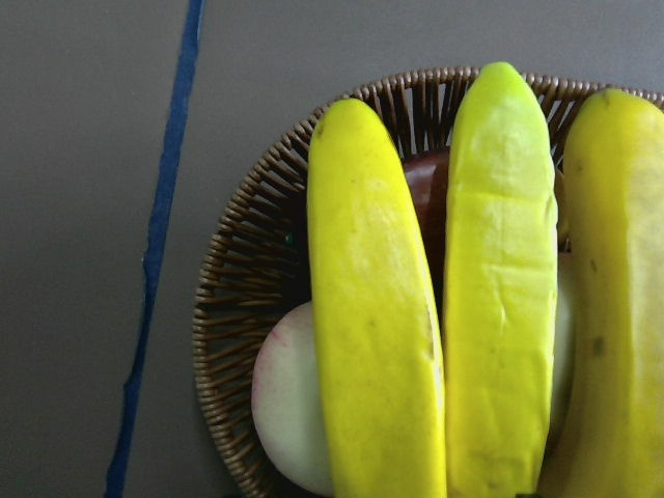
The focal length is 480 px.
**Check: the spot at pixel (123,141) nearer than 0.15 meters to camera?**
No.

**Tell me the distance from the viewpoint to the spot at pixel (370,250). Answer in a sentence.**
The z-distance from the camera to the spot at pixel (370,250) is 0.146 meters.

